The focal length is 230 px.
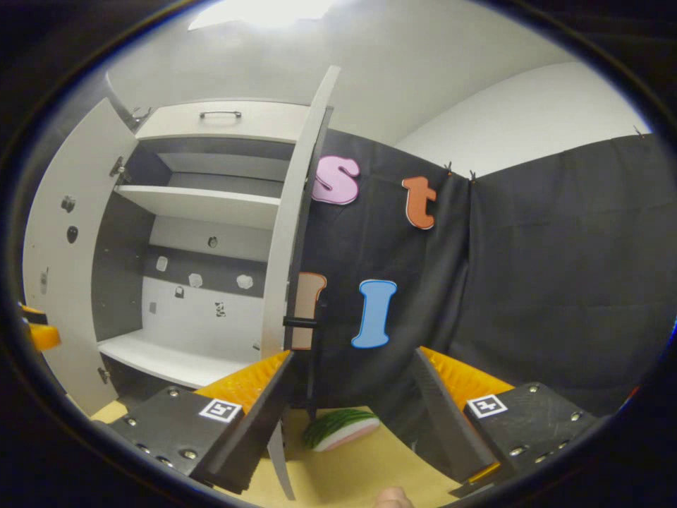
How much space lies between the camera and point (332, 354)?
0.78 metres

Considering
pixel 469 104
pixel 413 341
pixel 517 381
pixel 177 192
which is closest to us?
pixel 177 192

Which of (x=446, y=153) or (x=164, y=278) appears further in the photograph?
(x=446, y=153)

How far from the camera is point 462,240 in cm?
91.1

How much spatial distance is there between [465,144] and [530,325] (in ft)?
4.14

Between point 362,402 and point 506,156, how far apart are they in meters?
1.55

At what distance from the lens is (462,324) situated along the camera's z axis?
0.85 m

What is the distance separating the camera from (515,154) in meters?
0.79

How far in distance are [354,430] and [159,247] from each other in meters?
0.94

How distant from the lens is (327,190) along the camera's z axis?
2.629ft

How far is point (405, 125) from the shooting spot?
1.71 m

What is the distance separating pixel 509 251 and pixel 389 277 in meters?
0.52

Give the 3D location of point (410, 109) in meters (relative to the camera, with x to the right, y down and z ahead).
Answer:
(0.580, -1.397, 1.480)

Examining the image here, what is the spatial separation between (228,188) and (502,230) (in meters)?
1.07

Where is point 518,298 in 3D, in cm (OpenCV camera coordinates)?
(67.5, 18.5, 63.7)

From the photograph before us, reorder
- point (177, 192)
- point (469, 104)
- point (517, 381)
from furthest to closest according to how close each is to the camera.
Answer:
1. point (469, 104)
2. point (517, 381)
3. point (177, 192)

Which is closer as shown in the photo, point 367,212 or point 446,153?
point 367,212

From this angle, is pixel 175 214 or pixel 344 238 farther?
pixel 344 238

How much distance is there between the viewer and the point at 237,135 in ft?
1.32

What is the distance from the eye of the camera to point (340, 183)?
32.15 inches

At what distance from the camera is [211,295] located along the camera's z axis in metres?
0.62

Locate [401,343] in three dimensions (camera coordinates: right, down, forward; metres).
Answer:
(0.257, 0.418, 0.839)

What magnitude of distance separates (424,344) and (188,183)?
3.821 feet
